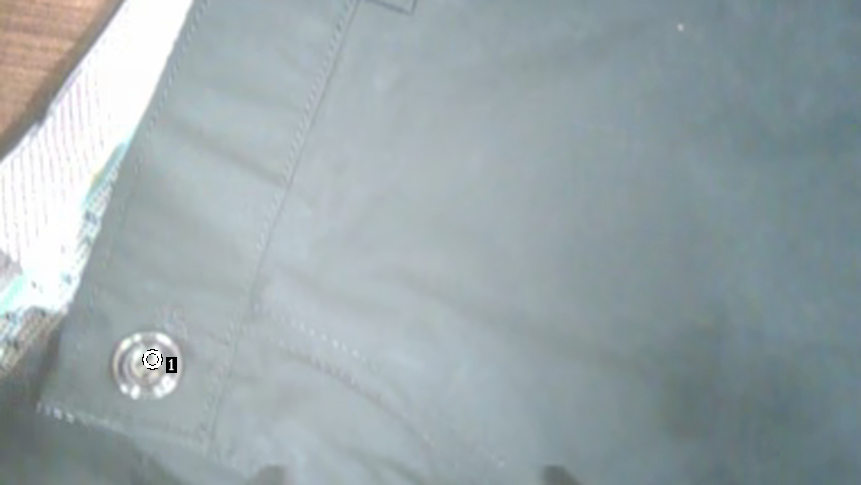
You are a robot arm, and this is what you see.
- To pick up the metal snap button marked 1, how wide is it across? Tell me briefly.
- Best guess: 16 millimetres.
